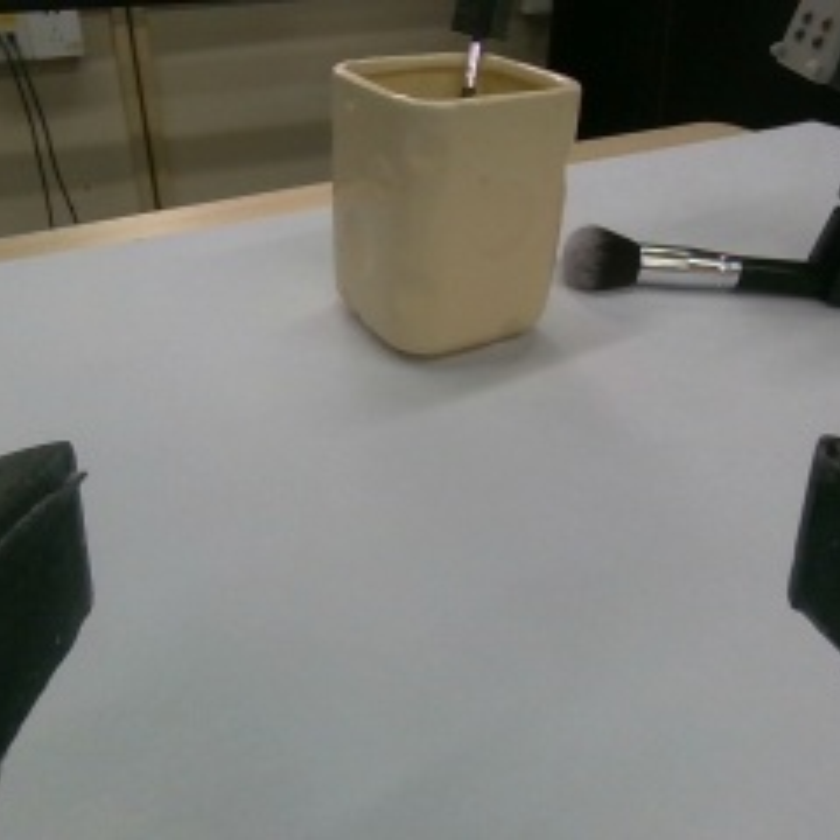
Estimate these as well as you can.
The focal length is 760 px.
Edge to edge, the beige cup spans ten centimetres.
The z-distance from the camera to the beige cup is twenty-eight centimetres.
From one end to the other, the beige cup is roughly thirteen centimetres.
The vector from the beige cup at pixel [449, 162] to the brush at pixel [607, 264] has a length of fourteen centimetres.
